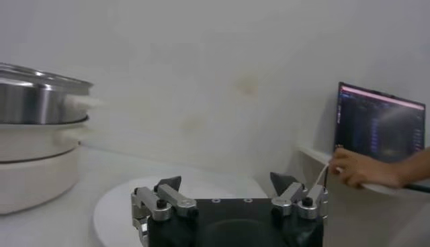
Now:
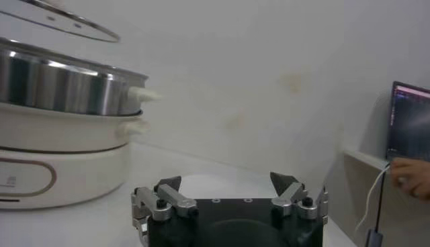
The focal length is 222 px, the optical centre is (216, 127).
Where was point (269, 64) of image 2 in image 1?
[225, 68]
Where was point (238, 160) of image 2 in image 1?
[200, 161]
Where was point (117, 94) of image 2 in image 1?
[56, 104]
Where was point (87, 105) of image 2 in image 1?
[22, 115]
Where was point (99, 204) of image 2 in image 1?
[43, 210]
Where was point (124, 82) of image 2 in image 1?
[64, 91]
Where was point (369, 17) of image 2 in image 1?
[314, 24]
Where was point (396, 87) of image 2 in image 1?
[342, 87]
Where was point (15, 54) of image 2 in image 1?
out of view
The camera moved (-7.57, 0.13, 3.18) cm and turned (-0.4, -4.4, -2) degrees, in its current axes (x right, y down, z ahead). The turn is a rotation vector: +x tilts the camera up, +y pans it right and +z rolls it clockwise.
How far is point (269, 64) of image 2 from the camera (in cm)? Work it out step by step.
Match in image 1: (225, 68)
Lens distortion: small
With the camera's turn undone = (225, 68) rotated by (0.4, 4.4, 2) degrees = (244, 67)
Disparity in x = 244 − 269 = -25 px
Pixels from centre = 244 − 216 = 28 px
Depth = (focal length × move right − pixels from centre × move ahead) ÷ disparity = (222 × (-7.57) − 28 × 3.18) ÷ (-25) = (-1680.54 − 89.04) ÷ (-25) = -1769.58 ÷ (-25) = 70.8 cm
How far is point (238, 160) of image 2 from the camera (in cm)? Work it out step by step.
Match in image 1: (200, 161)
Lens distortion: small
With the camera's turn undone = (200, 161) rotated by (0.4, 4.4, 2) degrees = (216, 159)
Disparity in x = 216 − 238 = -22 px
Pixels from centre = 216 − 216 = 0 px
Depth = (focal length × move right − pixels from centre × move ahead) ÷ disparity = (222 × (-7.57) − 0 × 3.18) ÷ (-22) = (-1680.54 − 0) ÷ (-22) = -1680.54 ÷ (-22) = 76.4 cm
